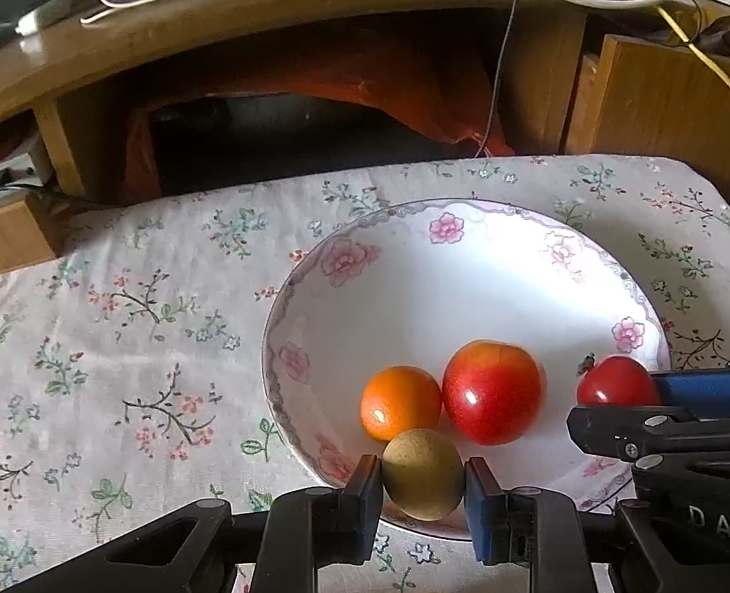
In the actual world, the spot at (608, 151) is how far from the spot at (476, 261)?
1. 9 cm
2. 19 cm

2

Guess how far the spot at (498, 414) is from the lens.
1. 13 cm
2. 18 cm

2

The spot at (608, 151) vs the spot at (476, 261), which is nearer the lens?
1. the spot at (608, 151)
2. the spot at (476, 261)

2

What's the z-distance of the spot at (401, 563) from the camera?
1. 18 cm
2. 35 cm
3. 50 cm
4. 25 cm

1

The spot at (650, 252) from the spot at (498, 414), distance?
1. 18 cm
2. 5 cm
3. 10 cm

1

What's the distance to the spot at (650, 252) from the camera position?
1. 14 cm
2. 55 cm
3. 28 cm
4. 109 cm

3

